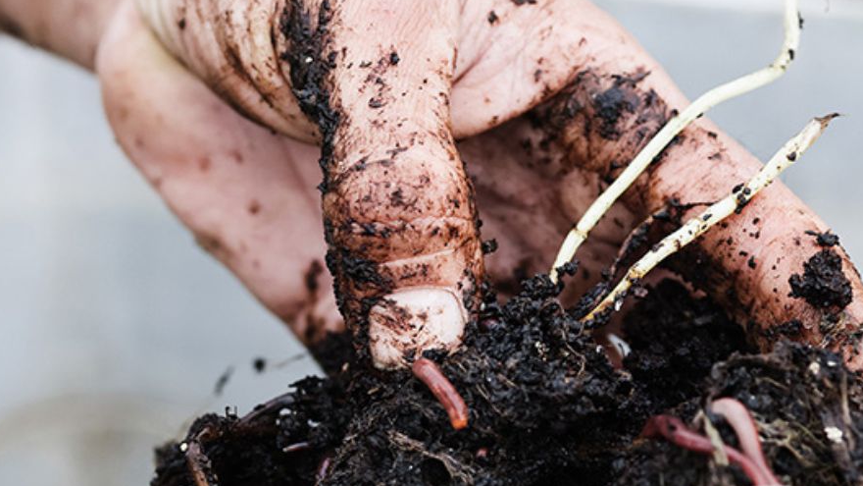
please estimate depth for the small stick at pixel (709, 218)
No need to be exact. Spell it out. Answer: twelve inches
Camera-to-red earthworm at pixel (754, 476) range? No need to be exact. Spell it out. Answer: nine inches
